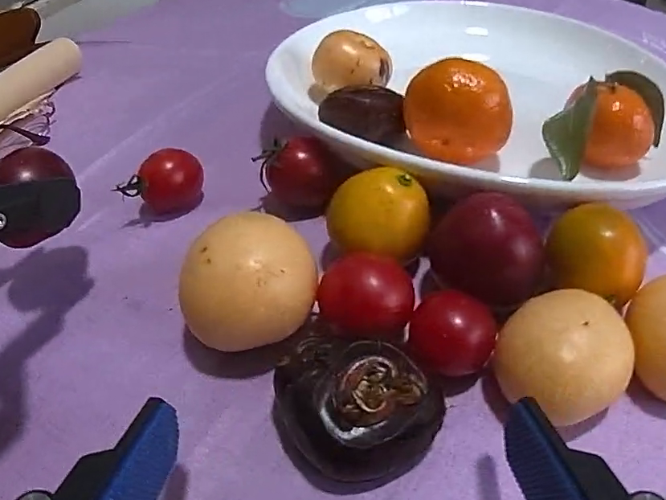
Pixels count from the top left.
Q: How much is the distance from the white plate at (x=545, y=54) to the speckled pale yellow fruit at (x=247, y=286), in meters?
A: 0.291 meters
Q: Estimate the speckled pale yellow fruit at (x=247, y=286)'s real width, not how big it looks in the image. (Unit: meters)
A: 0.044 meters
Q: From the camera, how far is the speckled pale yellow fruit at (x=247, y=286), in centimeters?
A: 14.2 centimeters
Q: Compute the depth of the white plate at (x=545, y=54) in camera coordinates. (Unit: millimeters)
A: 308 millimeters
